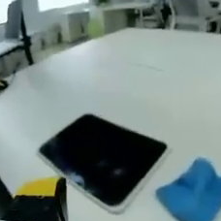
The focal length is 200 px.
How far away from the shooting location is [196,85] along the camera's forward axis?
0.533m

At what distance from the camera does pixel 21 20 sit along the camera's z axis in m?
1.055

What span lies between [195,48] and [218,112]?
0.528m

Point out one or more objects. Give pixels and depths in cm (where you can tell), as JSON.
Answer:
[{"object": "mirror", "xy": [104, 156]}, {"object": "bunched blue cloth", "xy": [197, 193], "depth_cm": 24.8}]

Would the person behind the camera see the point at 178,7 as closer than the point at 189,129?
No

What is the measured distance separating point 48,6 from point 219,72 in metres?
5.311

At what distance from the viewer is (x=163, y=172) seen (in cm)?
31.3

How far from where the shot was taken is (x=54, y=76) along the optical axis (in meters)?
0.783

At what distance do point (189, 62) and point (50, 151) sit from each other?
56.5 centimetres

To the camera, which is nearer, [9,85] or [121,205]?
[121,205]

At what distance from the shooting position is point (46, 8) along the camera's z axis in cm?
472.5

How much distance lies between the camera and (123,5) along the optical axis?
13.505 ft

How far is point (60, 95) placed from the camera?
0.626 m

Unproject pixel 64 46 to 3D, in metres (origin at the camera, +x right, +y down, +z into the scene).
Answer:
(-1.142, -1.446, 4.570)

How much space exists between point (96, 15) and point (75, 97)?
3.822 meters

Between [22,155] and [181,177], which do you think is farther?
[22,155]

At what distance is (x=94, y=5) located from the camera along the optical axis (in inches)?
174.82

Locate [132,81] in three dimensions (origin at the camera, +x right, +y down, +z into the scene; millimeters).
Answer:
(66, -87, 619)
